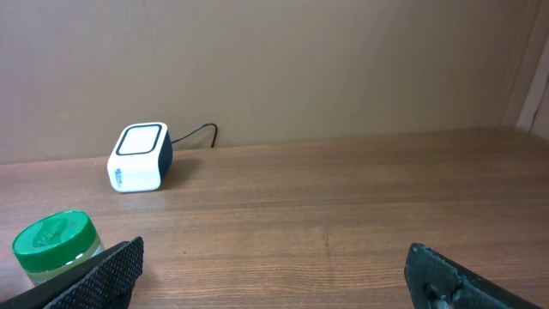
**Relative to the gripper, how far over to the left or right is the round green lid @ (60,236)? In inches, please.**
Best guess: 8.1 in to the left.

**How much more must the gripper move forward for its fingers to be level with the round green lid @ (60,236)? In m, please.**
Something like 0.136 m.

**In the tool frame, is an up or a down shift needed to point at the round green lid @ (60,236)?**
Move the gripper down.

